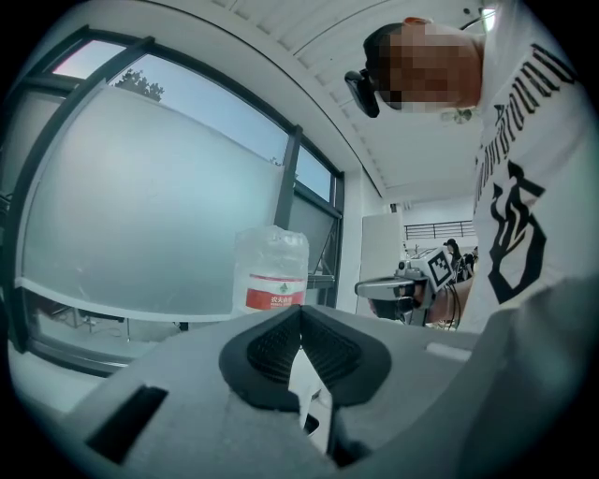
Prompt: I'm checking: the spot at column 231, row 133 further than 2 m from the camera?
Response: no

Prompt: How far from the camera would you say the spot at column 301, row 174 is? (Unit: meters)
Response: approximately 1.43 m

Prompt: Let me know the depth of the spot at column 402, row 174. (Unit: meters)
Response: approximately 2.04 m

